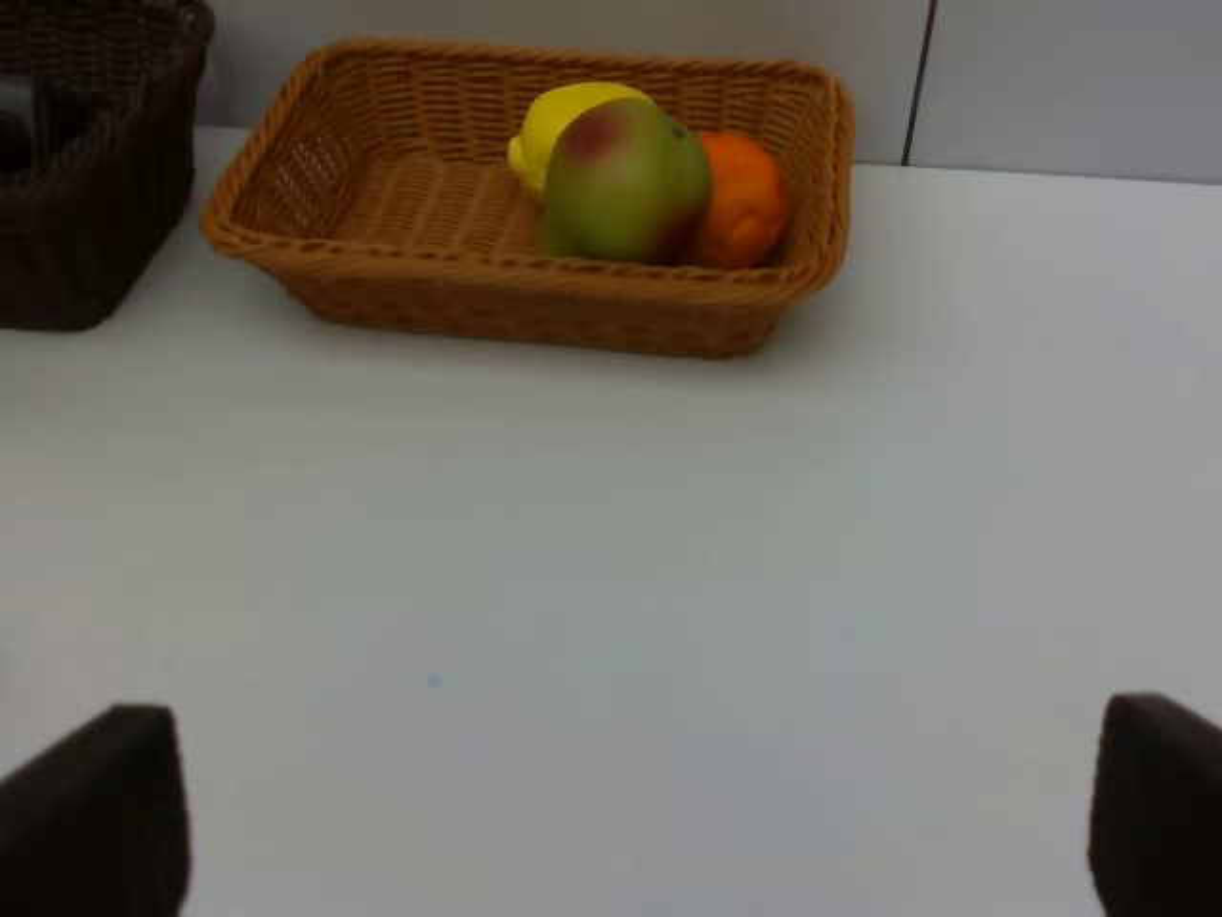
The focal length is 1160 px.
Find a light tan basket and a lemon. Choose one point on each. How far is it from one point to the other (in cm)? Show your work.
Light tan basket: at (514, 316), depth ≈ 56.2 cm
Lemon: at (554, 117), depth ≈ 60.0 cm
Difference across the image ≈ 10.8 cm
Depth difference = 60.0 - 56.2 = 3.8 cm
Total distance = √(difference across the image² + depth difference²) = √(10.8² + 3.8²) = 11.4 cm
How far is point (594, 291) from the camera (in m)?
0.52
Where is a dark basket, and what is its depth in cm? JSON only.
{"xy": [84, 209], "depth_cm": 55.4}
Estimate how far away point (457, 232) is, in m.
0.64
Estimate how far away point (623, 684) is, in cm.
44.7
